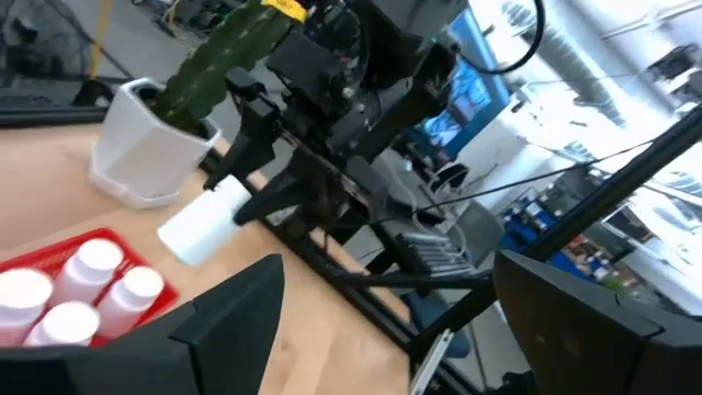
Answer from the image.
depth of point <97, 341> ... 345 mm
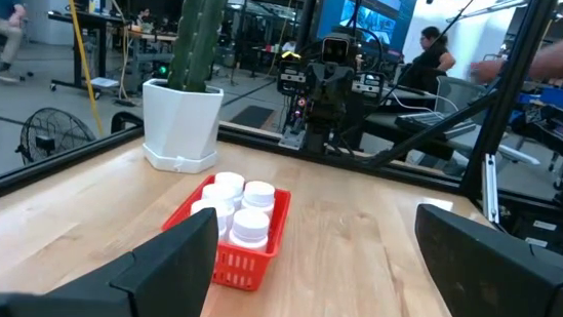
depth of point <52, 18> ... 4212 mm
